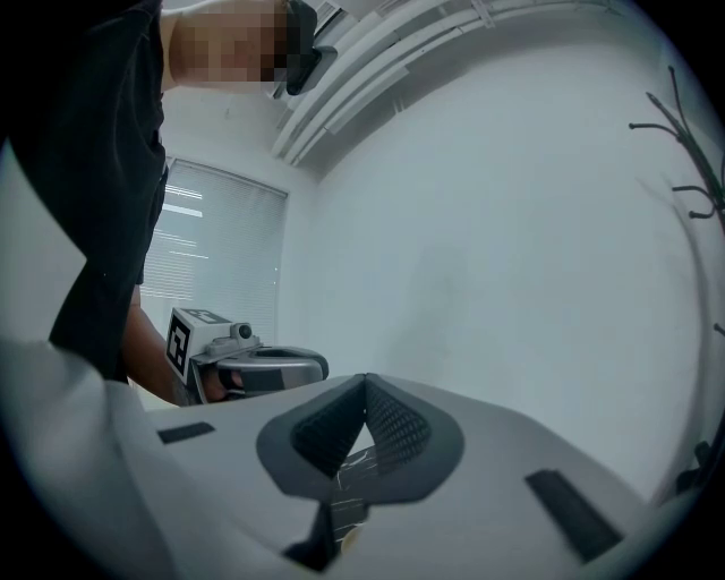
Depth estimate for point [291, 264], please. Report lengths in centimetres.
~141.0 cm.
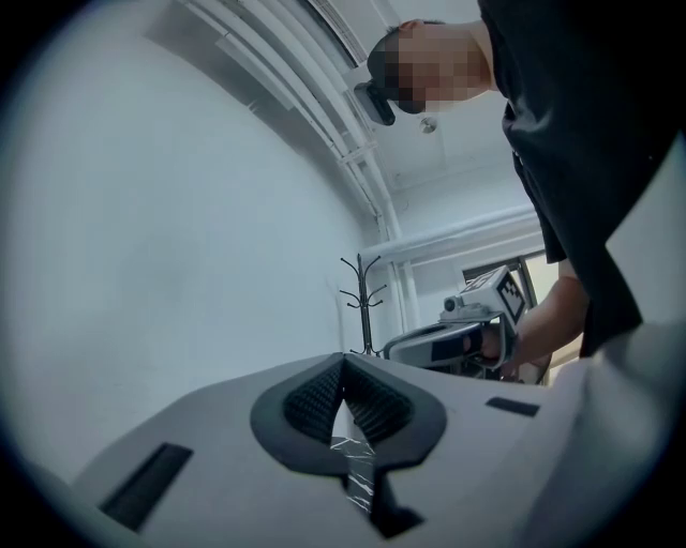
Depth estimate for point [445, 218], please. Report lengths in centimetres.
~179.0 cm.
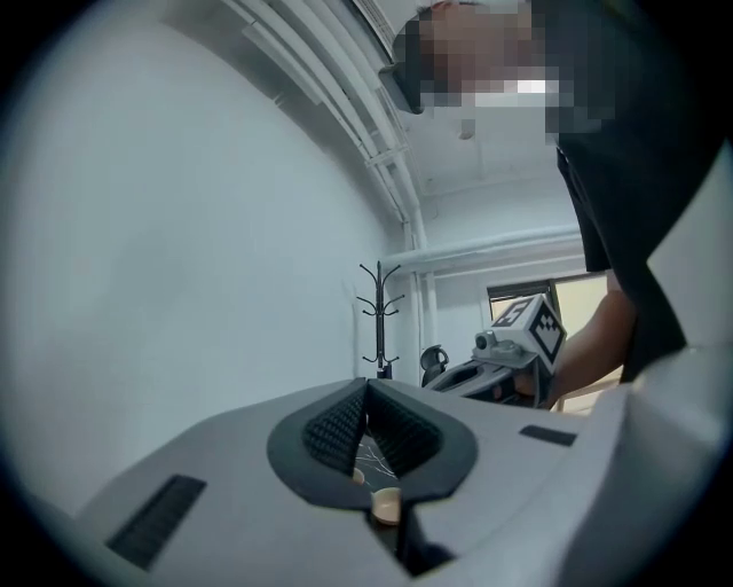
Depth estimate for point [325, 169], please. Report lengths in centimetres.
~122.1 cm.
